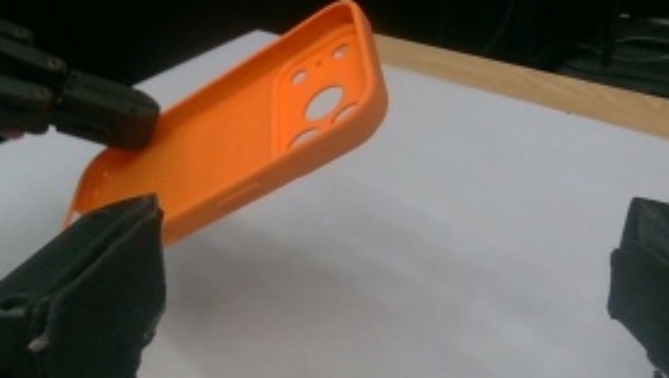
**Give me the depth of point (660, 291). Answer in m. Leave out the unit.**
0.081

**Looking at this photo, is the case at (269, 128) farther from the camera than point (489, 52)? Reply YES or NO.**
NO

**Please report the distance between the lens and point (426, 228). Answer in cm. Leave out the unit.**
33.1

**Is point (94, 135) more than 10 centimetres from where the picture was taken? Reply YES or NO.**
YES

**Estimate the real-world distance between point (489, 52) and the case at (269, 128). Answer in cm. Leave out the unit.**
156.7

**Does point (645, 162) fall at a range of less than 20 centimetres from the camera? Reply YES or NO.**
NO

